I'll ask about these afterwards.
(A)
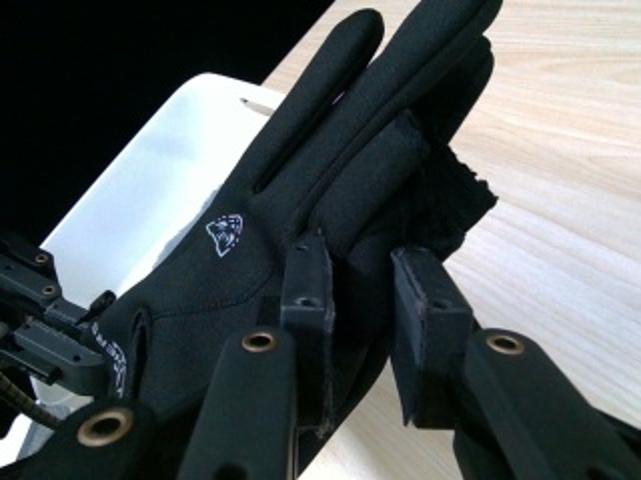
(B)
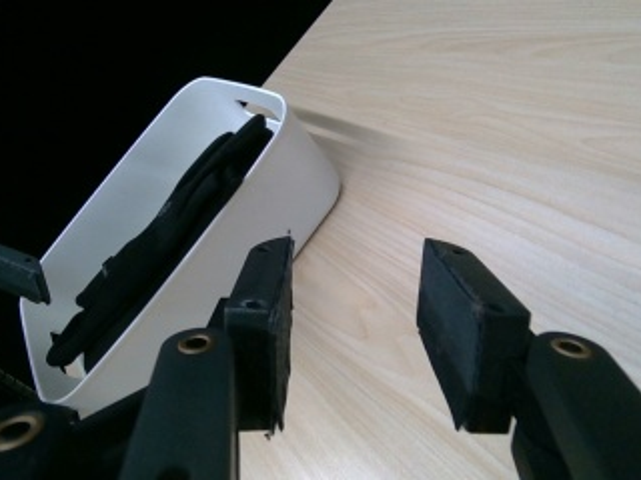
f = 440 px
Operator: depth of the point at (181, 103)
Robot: About 435 millimetres
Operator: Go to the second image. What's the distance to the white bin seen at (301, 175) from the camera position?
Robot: About 326 millimetres
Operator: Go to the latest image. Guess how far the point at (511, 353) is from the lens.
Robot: About 72 millimetres
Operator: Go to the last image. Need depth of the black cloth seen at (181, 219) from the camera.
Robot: About 284 millimetres
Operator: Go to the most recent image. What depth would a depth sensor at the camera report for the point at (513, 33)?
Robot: About 361 millimetres
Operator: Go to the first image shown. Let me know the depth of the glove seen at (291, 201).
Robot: About 108 millimetres
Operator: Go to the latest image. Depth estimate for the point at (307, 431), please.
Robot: About 283 millimetres
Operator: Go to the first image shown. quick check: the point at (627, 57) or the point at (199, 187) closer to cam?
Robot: The point at (627, 57)
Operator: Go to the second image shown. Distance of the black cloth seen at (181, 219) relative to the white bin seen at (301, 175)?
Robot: About 94 millimetres
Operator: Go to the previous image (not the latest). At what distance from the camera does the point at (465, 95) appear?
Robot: About 98 millimetres
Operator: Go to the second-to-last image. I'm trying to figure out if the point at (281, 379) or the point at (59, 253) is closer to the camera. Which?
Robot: The point at (281, 379)
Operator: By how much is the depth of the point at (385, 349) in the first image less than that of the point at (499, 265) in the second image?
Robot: 164 millimetres
